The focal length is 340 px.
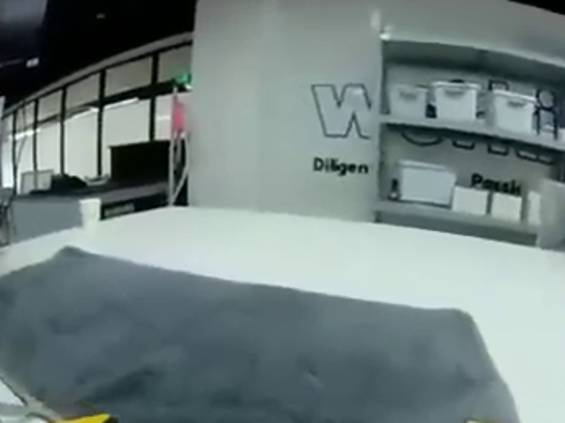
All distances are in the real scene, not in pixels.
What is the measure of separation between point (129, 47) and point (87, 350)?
4647 millimetres

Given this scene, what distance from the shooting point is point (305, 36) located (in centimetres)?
275.5

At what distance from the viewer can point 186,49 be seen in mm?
3785

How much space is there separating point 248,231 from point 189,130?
2422 mm

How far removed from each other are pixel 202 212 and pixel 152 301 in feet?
2.823

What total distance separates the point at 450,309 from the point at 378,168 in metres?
2.346

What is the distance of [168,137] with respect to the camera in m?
4.008

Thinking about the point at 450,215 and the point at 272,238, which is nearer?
the point at 272,238

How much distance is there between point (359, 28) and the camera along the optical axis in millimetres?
2603

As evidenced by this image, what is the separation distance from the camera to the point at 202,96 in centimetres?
299.9

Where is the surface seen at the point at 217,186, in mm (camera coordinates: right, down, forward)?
(-587, -237, 3097)

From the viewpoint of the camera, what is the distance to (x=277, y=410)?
0.721 ft

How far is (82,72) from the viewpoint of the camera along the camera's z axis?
4.249m

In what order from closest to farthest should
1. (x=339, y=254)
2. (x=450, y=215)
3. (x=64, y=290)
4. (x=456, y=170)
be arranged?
1. (x=64, y=290)
2. (x=339, y=254)
3. (x=450, y=215)
4. (x=456, y=170)

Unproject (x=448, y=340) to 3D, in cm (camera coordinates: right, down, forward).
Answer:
(18.0, 13.2, 32.0)

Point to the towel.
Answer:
(223, 370)

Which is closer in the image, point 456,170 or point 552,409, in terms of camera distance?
point 552,409

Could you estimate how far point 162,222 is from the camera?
3.341 feet
